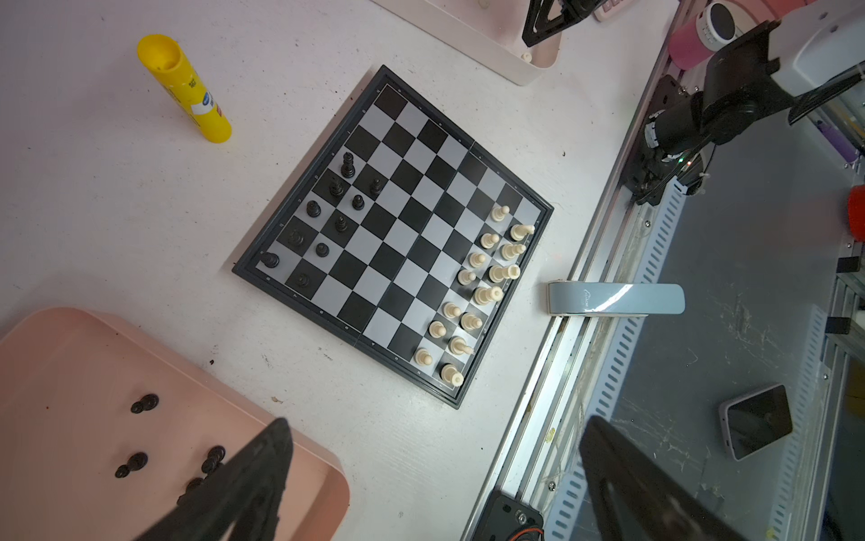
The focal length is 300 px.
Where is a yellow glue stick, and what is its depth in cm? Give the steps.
Location: (163, 59)
Opposite edges: (174, 98), (199, 77)
Span in the image = √((199 − 174)² + (98 − 77)²) = 33 px
Actual span ≈ 2.4 cm
Depth = focal length × actual span ÷ span in the image = 300 × 2.4 ÷ 33 = 21.8 cm
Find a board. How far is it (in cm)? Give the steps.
Location: (374, 290)
Opposite edges: (307, 168), (512, 295)
Span in the image = √((512 − 307)² + (295 − 168)²) = 241 px
Actual span ≈ 24.8 cm
Depth = focal length × actual span ÷ span in the image = 300 × 24.8 ÷ 241 = 30.9 cm
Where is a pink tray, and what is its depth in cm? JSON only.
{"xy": [79, 363], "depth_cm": 24.4}
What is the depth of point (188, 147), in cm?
28.3
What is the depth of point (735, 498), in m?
0.437
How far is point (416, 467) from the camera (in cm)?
31.7
